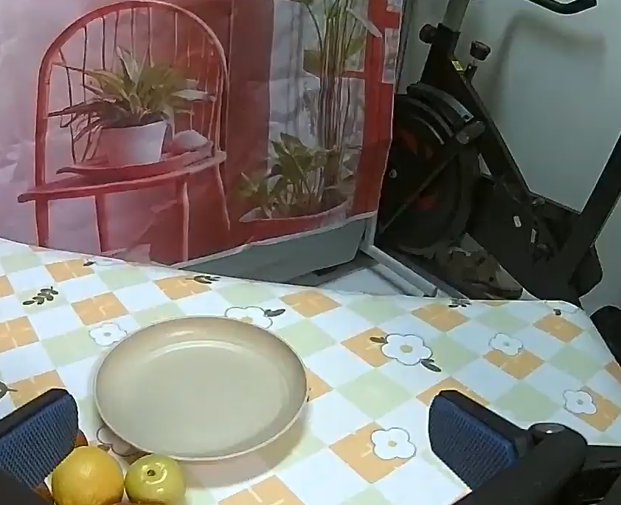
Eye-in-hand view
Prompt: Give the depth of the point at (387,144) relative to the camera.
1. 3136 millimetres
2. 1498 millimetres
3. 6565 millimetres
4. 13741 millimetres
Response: 2.

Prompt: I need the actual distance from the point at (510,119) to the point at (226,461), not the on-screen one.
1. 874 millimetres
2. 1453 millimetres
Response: 2.

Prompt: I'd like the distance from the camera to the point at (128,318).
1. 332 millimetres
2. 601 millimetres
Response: 2.

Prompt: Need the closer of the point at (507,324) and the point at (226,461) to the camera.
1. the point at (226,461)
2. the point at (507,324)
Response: 1.

